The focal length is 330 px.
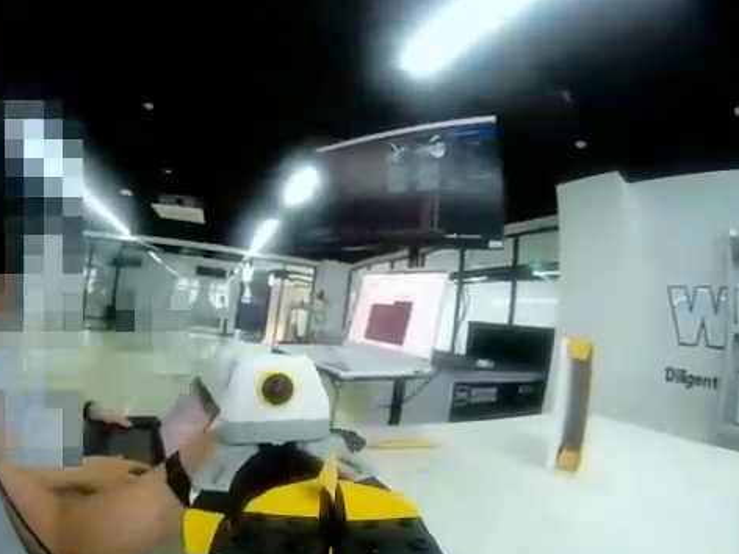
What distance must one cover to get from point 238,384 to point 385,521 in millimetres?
146

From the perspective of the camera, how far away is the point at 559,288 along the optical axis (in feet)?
8.90

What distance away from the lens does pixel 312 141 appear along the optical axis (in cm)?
299.2

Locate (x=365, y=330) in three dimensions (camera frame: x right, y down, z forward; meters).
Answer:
(-0.011, 0.156, 0.948)

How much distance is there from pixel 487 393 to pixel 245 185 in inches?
141.17

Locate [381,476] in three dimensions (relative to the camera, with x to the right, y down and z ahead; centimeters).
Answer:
(2.3, 28.0, 40.8)

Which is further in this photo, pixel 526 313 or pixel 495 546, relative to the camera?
pixel 526 313

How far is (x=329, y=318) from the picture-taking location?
16.816 ft

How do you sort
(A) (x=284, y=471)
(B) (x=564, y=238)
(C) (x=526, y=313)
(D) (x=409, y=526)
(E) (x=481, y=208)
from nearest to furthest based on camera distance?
(D) (x=409, y=526) → (A) (x=284, y=471) → (E) (x=481, y=208) → (B) (x=564, y=238) → (C) (x=526, y=313)

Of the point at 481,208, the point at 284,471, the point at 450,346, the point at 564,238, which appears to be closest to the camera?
the point at 284,471

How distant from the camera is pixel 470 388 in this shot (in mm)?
2275

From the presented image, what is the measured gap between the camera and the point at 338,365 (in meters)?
0.66

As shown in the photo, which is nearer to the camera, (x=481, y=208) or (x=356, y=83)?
(x=481, y=208)

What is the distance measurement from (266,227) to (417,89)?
3.77 metres

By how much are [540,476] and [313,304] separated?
4841 mm

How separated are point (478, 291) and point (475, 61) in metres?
3.28

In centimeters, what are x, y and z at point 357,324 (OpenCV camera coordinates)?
(-3.5, 14.3, 98.1)

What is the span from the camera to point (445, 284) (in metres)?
0.79

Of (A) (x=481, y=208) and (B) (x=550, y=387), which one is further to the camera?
(B) (x=550, y=387)

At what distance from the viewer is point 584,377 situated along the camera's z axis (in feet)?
1.59

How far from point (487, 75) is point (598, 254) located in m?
1.72

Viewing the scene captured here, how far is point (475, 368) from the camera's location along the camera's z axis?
238.7 cm

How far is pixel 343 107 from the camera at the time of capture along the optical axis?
2.46 metres
